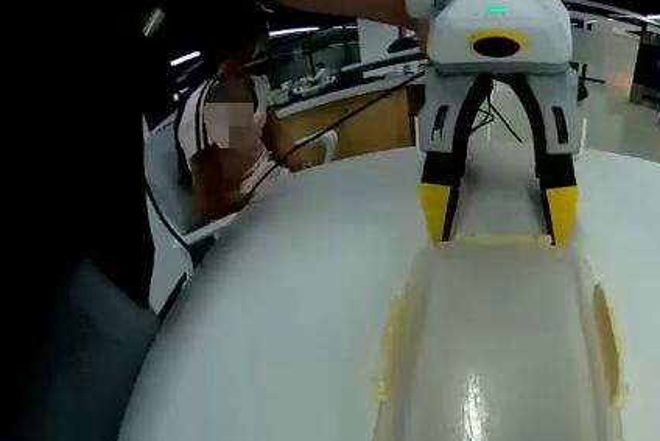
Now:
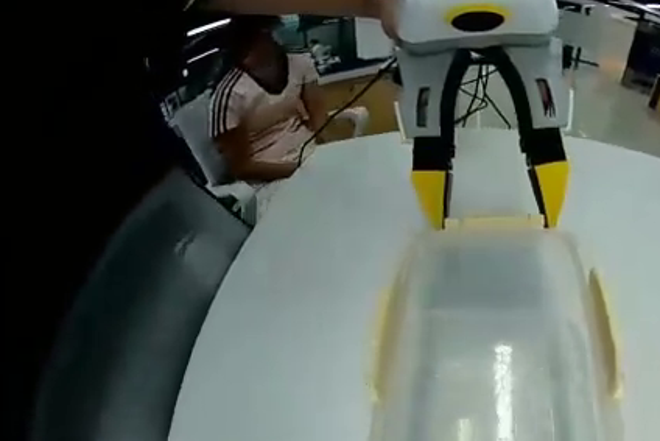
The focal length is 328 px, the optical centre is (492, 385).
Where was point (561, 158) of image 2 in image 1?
moved
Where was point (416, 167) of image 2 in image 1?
moved
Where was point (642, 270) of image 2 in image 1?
out of view
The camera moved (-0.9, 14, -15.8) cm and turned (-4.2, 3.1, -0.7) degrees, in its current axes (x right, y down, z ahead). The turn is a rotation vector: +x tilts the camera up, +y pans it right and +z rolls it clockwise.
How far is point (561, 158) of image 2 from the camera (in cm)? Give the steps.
In image 1: it moved, so can't triangulate
Estimated depth ≈ 15.7 cm
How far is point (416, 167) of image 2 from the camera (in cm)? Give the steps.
In image 1: it moved, so can't triangulate
Estimated depth ≈ 16.6 cm
